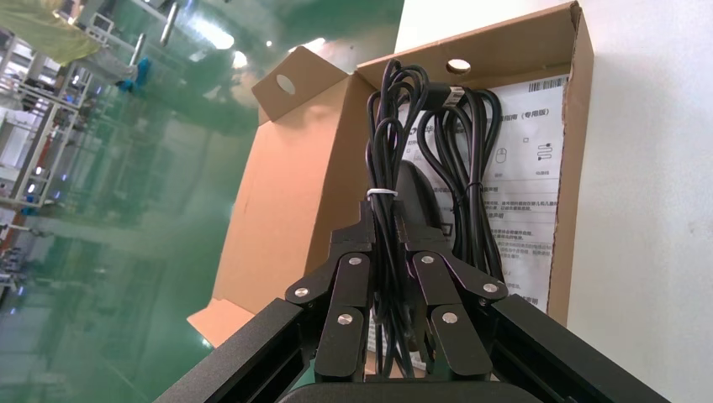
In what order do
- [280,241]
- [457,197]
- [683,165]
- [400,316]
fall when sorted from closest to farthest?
[400,316] < [683,165] < [457,197] < [280,241]

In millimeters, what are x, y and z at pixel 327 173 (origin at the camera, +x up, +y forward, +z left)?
(29, 326, 27)

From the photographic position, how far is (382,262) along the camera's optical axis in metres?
0.149

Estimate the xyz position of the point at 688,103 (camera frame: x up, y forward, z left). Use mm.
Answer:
(58, 205, -187)

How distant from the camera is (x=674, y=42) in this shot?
0.716 feet

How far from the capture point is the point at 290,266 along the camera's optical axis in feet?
1.096

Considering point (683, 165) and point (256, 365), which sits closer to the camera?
point (256, 365)

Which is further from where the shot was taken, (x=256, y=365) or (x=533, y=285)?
(x=533, y=285)

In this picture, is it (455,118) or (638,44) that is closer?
(638,44)

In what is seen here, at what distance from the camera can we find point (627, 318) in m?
0.194

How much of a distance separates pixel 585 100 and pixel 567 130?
4.4 centimetres

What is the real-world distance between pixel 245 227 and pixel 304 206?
150 mm

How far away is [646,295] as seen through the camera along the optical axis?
0.191m

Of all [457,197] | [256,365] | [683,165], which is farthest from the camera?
[457,197]

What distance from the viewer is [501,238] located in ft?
0.821

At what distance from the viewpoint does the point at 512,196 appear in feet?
0.834

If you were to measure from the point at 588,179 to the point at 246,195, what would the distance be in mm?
386

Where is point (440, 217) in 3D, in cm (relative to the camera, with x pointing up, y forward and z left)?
(-0.9, 27.7, -6.2)

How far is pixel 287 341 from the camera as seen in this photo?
96mm

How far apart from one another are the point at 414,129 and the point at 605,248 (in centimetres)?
18.1

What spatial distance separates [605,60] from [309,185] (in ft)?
0.810

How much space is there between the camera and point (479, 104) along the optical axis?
0.900 ft

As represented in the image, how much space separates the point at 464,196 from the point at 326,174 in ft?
0.411
